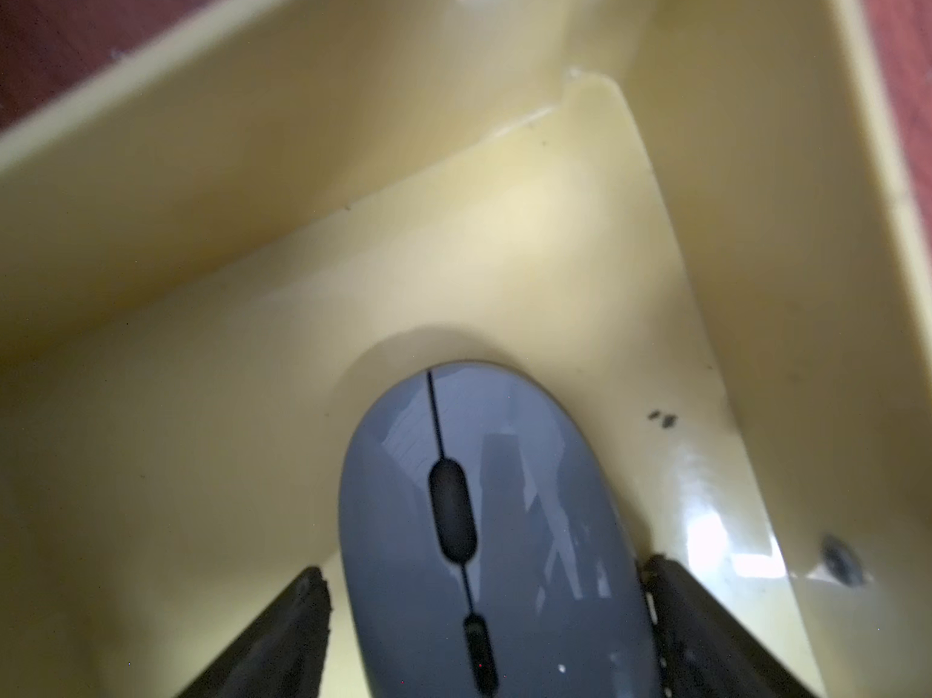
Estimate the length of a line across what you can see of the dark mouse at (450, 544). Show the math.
Actual size ~ 6.0 cm
Edges: (343, 561), (617, 519)
Apparent size = sqrt((617 - 343)**2 + (561 - 519)**2) = 277 px
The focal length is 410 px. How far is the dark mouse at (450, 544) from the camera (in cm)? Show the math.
Distance = focal length * actual size / apparent size = 410 * 6.0 / 277 = 8.9 cm
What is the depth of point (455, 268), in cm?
10.6
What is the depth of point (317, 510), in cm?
11.8
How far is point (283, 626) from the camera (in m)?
0.070
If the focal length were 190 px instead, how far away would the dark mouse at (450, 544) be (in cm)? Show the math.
Distance = focal length * actual size / apparent size = 190 * 6.0 / 277 = 4.1 cm
